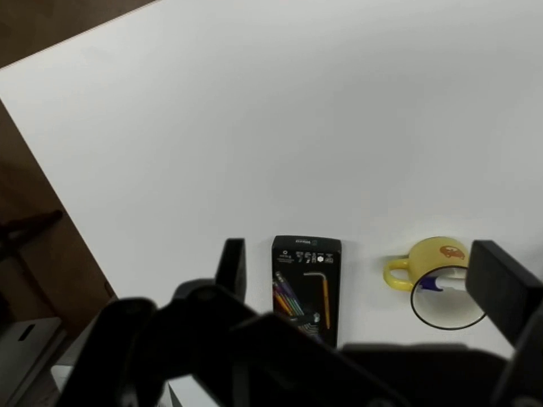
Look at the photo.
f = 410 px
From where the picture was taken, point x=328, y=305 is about 24 inches away.
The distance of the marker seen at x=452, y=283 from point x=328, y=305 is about 7 inches.
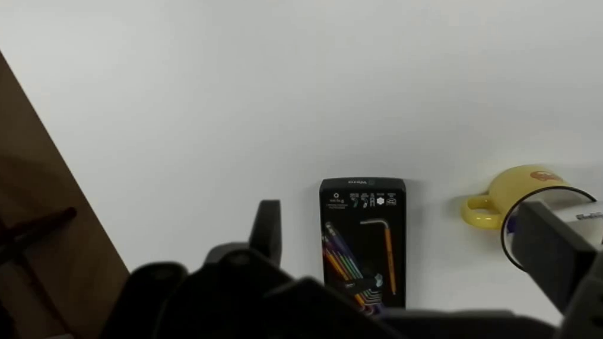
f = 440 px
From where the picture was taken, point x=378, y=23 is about 18 inches away.
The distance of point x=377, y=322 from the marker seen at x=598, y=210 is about 15 inches.
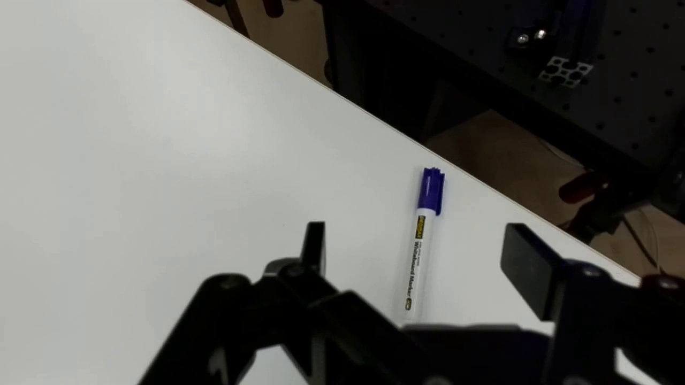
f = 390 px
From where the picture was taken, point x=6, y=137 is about 15 inches away.
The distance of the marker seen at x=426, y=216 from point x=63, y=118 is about 14 inches.
